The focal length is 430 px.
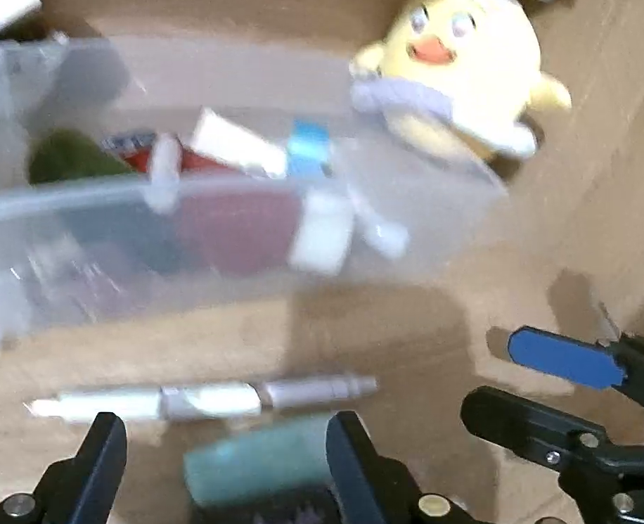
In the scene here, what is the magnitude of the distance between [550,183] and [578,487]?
35.4 centimetres

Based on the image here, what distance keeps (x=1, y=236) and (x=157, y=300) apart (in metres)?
0.08

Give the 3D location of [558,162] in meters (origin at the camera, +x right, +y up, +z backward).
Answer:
(0.240, 0.102, -0.379)

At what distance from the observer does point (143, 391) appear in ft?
0.47

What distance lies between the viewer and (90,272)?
0.456 ft

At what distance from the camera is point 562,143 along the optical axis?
1.217 ft

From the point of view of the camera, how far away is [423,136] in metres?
0.27

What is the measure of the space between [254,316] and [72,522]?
14.5 centimetres

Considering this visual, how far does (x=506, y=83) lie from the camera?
12.68 inches

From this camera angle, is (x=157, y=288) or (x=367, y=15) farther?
(x=367, y=15)

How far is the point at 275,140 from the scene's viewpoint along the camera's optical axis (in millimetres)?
326

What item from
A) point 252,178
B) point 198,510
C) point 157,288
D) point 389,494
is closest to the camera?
point 389,494

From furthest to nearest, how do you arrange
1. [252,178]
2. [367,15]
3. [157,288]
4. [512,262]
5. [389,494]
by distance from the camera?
[367,15]
[512,262]
[157,288]
[252,178]
[389,494]

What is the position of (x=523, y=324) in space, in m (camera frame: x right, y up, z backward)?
(0.142, -0.038, -0.275)

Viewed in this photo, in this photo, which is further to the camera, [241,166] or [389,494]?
[241,166]

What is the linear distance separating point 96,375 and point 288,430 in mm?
79

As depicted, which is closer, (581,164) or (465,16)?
(465,16)

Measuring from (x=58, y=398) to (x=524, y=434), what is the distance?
0.17m

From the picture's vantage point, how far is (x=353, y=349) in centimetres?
20.7

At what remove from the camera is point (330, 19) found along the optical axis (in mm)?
383

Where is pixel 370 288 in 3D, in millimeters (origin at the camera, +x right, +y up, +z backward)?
(28, -14, -242)

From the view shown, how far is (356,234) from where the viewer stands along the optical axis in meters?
0.20

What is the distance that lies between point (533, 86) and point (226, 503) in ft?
1.24
